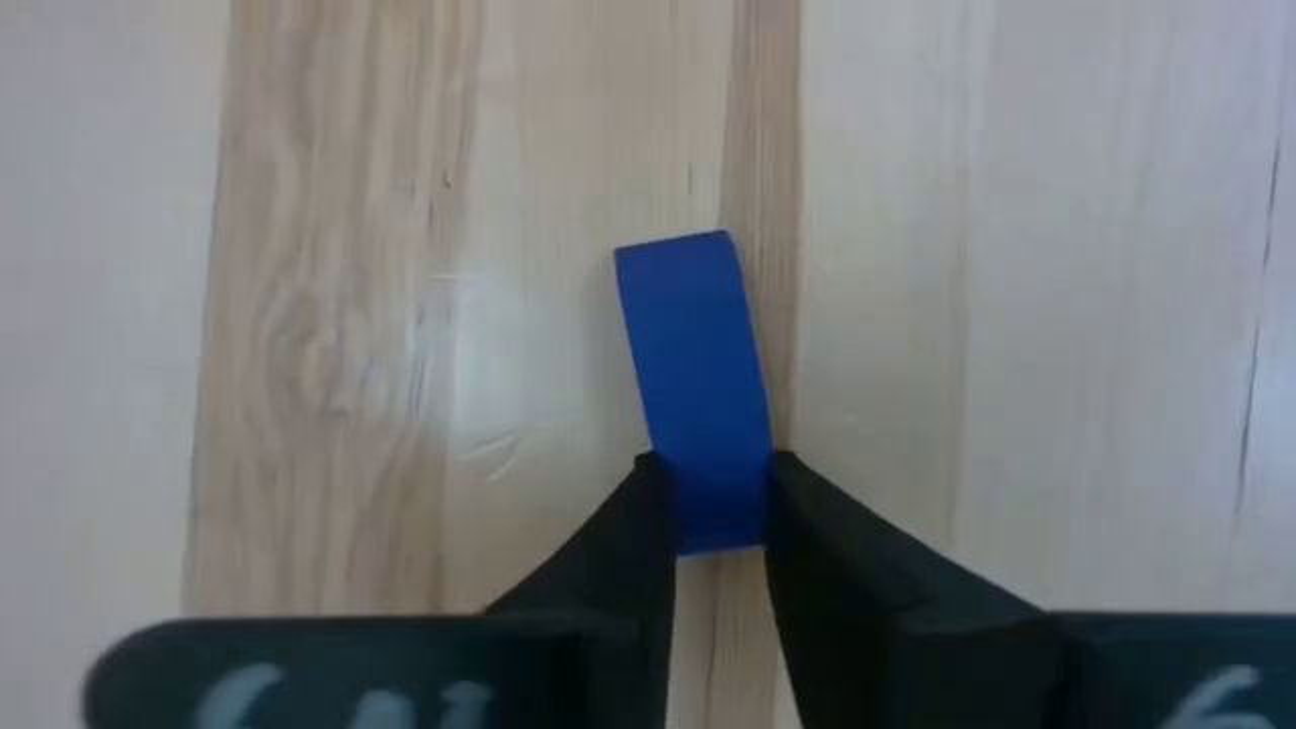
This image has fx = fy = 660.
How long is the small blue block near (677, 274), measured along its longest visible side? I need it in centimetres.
4.7
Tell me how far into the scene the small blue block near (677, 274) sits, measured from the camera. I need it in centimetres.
9.8
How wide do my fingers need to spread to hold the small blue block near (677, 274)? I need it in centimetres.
1.8
